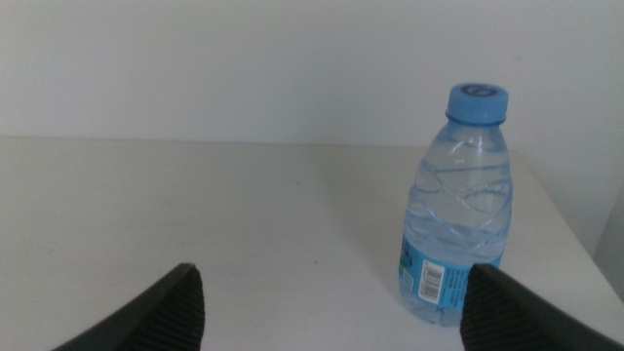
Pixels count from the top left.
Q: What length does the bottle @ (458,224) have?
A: Roughly 16.1 cm at its longest.
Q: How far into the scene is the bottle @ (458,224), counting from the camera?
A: Close to 26.3 cm.
